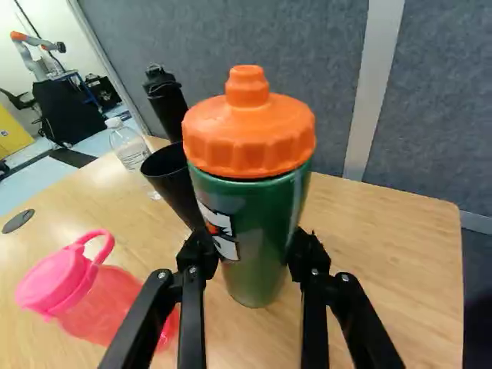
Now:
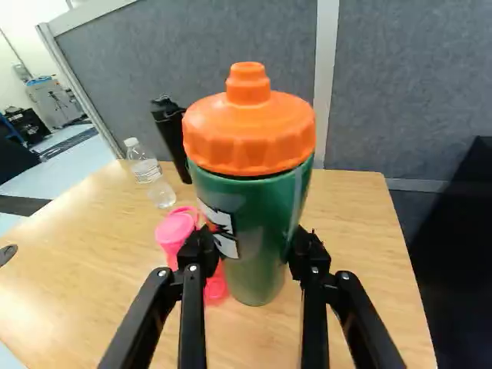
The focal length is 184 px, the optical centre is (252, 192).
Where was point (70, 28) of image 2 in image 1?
out of view
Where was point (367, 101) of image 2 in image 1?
[456, 83]
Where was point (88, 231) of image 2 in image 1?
[86, 209]
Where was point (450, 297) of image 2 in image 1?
out of view
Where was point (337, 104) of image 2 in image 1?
[399, 83]
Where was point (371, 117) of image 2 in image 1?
[460, 111]
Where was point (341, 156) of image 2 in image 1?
[393, 167]
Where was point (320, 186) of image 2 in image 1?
[346, 208]
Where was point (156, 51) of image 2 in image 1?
[161, 8]
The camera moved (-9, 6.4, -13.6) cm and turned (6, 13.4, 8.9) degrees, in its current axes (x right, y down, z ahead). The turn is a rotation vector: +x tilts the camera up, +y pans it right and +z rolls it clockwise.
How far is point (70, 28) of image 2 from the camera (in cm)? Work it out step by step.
Same point in image 1: out of view, so can't triangulate
Depth ≈ 56.2 cm
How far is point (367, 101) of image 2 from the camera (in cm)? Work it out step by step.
Same point in image 1: (456, 83)
Lens distortion: too large to triangulate
Depth ≈ 45.0 cm
